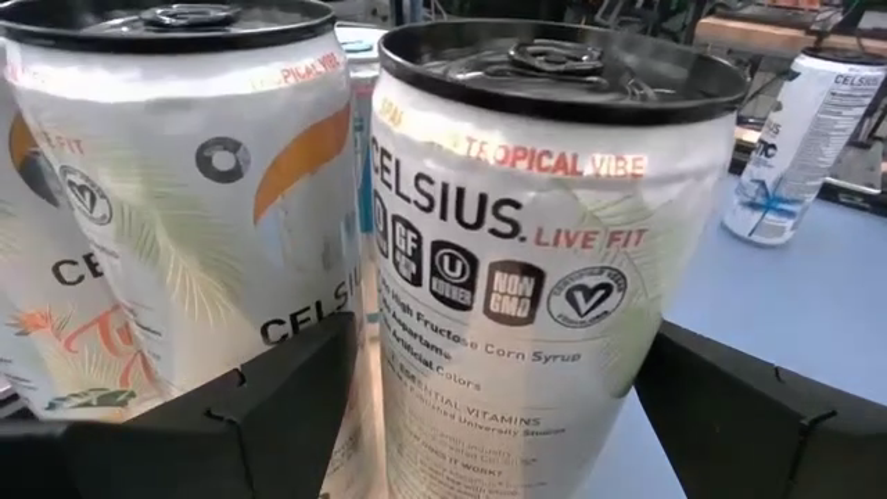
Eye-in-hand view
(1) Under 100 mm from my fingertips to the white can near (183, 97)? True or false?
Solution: true
